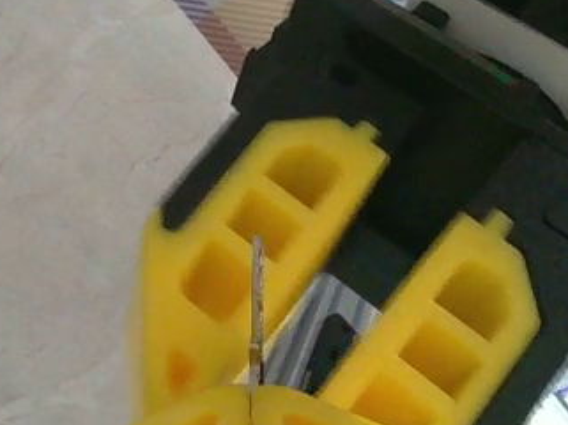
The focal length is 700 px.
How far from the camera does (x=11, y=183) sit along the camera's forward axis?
446 mm

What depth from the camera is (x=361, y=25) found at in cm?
13.2

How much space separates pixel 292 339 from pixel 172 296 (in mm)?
499

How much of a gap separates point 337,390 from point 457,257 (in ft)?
0.096

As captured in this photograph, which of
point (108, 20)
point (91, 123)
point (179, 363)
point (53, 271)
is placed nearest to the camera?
point (179, 363)

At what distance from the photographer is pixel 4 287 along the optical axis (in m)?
0.413

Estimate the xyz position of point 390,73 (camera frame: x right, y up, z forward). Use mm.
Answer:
(20, 27, 133)

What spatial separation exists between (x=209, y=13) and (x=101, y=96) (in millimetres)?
258

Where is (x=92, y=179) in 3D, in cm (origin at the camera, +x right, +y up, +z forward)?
(-14.0, 2.4, 50.2)

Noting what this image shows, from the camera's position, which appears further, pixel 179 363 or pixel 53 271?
pixel 53 271

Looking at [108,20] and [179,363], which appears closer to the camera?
[179,363]

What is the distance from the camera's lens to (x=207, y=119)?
639 millimetres

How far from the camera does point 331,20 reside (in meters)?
0.135

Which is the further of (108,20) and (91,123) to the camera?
(108,20)

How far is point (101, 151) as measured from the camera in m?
0.519

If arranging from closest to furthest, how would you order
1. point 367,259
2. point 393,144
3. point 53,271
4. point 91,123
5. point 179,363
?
point 179,363
point 393,144
point 367,259
point 53,271
point 91,123

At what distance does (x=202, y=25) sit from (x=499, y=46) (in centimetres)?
66.2

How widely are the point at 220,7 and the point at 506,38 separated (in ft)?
2.123

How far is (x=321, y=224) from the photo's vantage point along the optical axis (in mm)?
116

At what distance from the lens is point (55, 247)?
45.2 cm

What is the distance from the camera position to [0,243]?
0.422 m

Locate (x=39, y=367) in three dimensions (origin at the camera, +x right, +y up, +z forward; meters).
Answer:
(-0.144, -0.091, 0.409)
